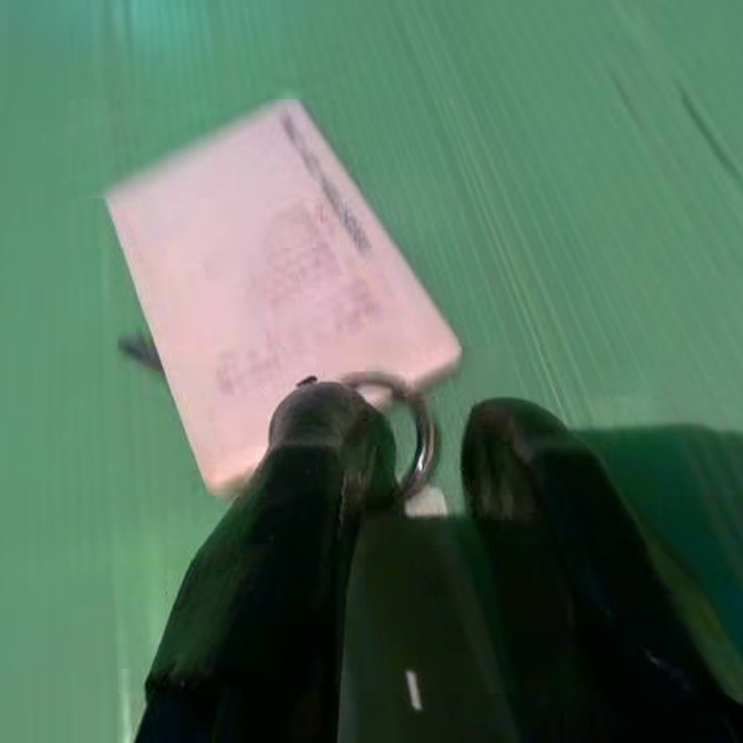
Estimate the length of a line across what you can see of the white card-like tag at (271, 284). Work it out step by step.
Actual size ≈ 5.2 cm
Opposite edges: (157, 345), (381, 226)
Size in the image = √((381 − 157)² + (345 − 226)²) = 254 px
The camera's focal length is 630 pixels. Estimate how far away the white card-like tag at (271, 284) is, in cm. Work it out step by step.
Distance from the camera = focal length × actual size ÷ size in the image = 630 × 5.2 ÷ 254 = 12.9 cm
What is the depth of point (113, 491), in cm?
13.3
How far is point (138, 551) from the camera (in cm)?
12.7
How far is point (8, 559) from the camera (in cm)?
13.4
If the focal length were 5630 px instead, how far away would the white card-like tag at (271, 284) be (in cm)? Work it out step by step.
Distance from the camera = focal length × actual size ÷ size in the image = 5630 × 5.2 ÷ 254 = 115.3 cm
